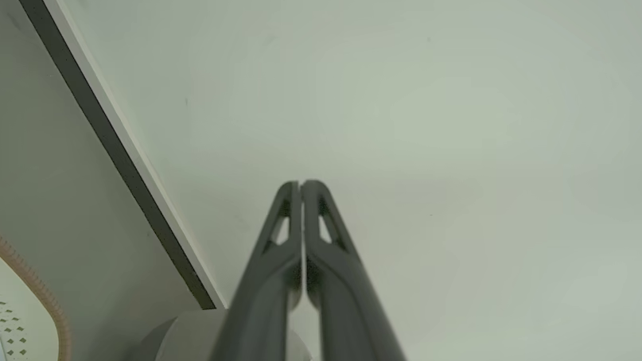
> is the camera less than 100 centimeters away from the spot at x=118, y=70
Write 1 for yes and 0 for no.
1
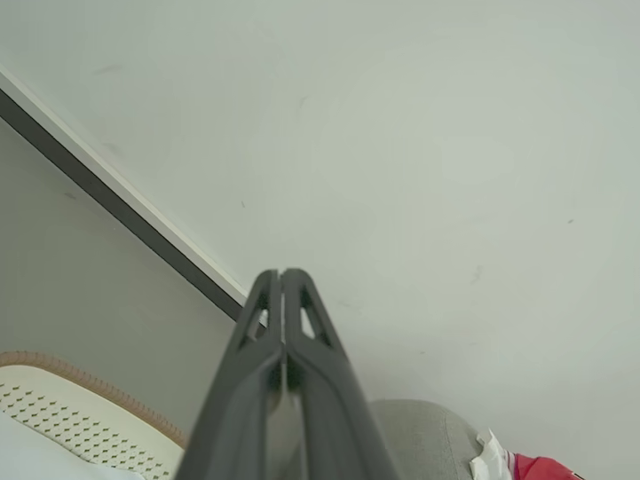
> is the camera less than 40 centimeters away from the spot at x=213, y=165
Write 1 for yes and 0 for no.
0
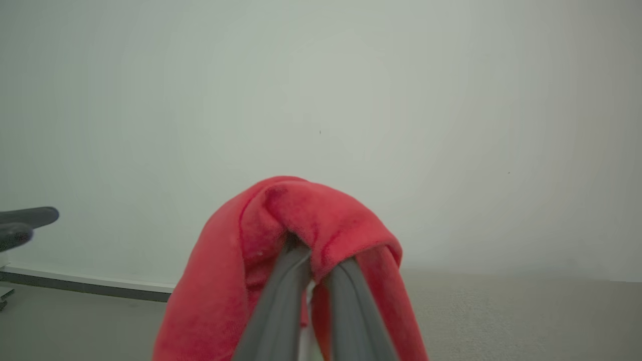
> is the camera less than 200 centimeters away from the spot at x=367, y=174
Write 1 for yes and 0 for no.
1
